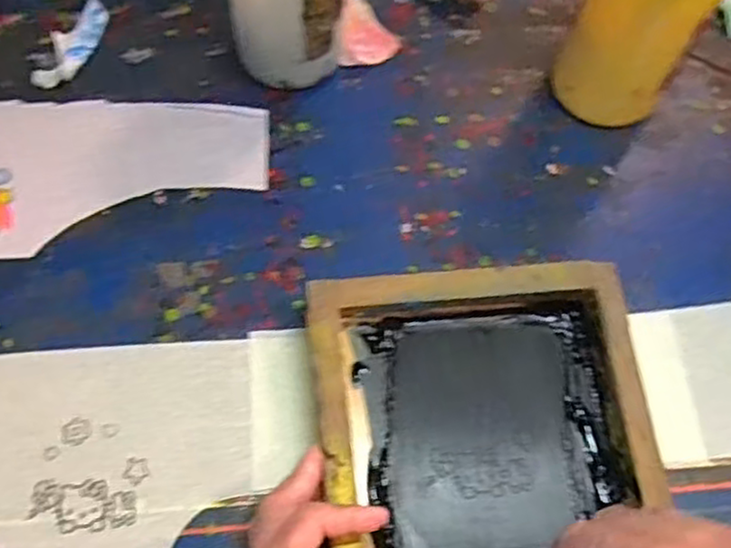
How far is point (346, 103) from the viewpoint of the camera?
64.9cm

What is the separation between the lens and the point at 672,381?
1.813 ft

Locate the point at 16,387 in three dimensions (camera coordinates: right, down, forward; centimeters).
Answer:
(-25.4, 8.3, 50.7)

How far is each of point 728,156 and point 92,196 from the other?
538mm

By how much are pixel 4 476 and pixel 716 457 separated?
0.508 m

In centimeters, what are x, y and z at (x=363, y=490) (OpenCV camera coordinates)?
(-0.2, 15.1, 49.1)

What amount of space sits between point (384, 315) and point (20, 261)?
290 millimetres

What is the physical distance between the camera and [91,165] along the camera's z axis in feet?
1.959

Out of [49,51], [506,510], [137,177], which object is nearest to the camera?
[506,510]

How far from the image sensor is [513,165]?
63.1 cm

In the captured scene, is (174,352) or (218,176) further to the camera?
(218,176)

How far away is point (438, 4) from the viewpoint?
2.337 ft

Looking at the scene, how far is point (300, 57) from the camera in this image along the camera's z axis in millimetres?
608

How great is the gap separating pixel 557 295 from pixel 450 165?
6.03 inches

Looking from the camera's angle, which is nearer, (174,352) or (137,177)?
(174,352)

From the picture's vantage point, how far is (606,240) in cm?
60.9

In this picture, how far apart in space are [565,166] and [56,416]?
45.5 cm

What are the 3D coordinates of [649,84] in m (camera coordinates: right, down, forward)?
(0.222, -0.146, 0.604)

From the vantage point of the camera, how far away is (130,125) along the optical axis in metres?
0.614

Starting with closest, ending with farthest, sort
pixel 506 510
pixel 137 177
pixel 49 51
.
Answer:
1. pixel 506 510
2. pixel 137 177
3. pixel 49 51

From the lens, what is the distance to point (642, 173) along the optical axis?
639 millimetres

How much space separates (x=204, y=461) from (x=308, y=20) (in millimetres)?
346

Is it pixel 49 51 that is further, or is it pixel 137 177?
pixel 49 51
